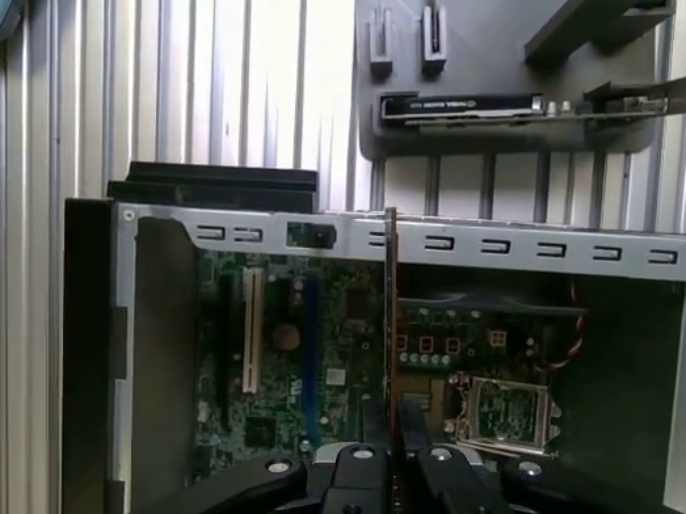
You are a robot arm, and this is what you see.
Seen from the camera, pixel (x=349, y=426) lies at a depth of 0.371 m.
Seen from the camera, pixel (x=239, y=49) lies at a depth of 0.366 m.
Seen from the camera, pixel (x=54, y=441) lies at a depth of 0.395 m.
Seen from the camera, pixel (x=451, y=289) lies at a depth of 0.221 m.
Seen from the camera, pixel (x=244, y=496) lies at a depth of 0.095 m.
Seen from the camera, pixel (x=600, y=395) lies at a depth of 0.288 m.
